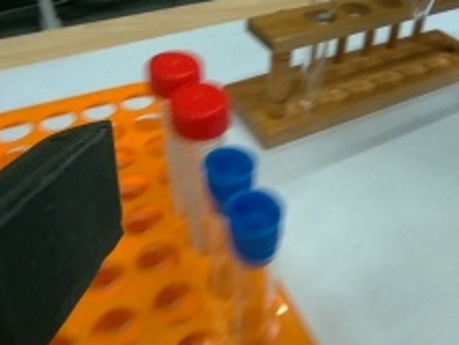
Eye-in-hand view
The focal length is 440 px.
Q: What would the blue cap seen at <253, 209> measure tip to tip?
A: ~21 mm
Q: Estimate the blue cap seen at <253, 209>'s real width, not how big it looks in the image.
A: ~13 mm
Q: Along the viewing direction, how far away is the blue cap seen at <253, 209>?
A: ~124 mm
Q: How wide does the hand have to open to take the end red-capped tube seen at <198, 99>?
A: ~18 mm
